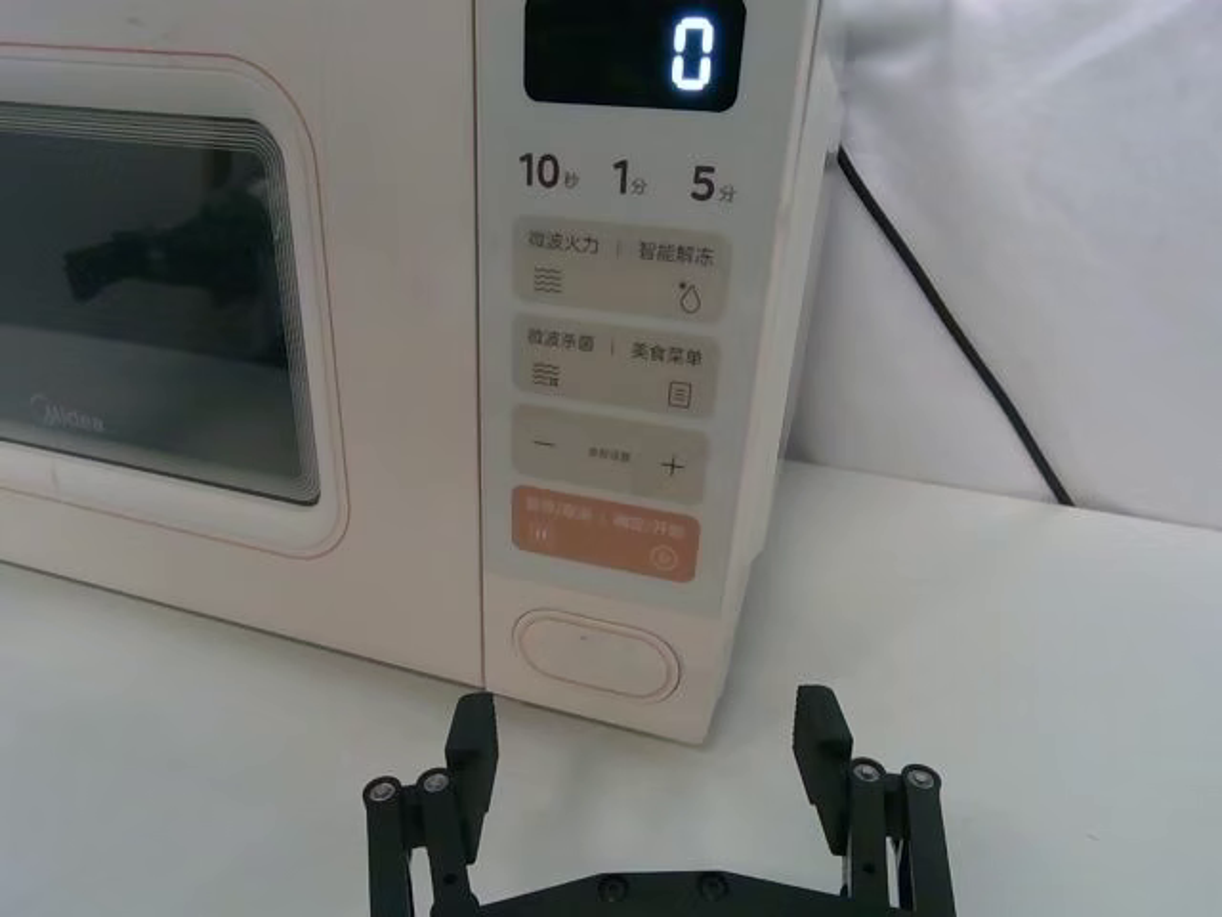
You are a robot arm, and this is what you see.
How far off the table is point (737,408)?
It's 13.5 cm up.

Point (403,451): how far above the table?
It's 10.5 cm up.

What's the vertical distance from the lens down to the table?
It's 20.2 cm up.

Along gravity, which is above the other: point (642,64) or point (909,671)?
Point (642,64) is higher.

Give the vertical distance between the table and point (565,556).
It's 7.9 cm up.

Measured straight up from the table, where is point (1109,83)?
Its height is 24.0 cm.

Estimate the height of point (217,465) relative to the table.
Its height is 8.3 cm.

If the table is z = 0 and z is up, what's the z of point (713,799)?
Its height is 0.0 cm.

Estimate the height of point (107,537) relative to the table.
It's 3.9 cm up.

